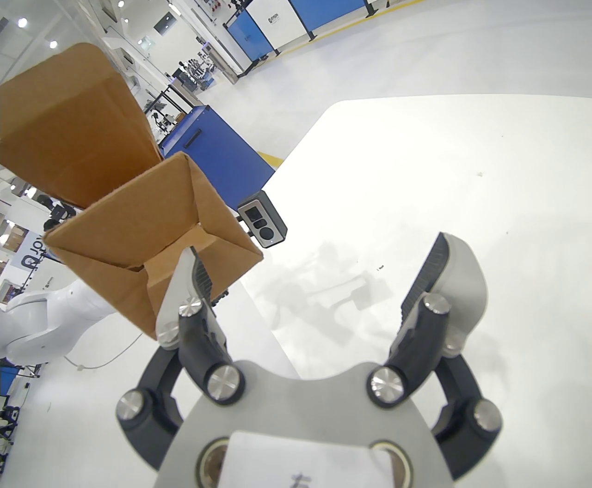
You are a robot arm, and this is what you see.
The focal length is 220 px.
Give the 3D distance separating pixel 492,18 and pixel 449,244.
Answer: Close to 2.709 m.
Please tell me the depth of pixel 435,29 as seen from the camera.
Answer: The depth is 1.930 m.
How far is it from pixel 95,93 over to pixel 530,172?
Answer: About 0.474 m.
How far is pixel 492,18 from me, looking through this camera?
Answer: It's 1.575 m away.
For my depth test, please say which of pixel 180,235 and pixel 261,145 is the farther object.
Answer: Pixel 261,145, by depth.
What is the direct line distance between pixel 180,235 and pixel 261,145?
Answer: roughly 2.936 m
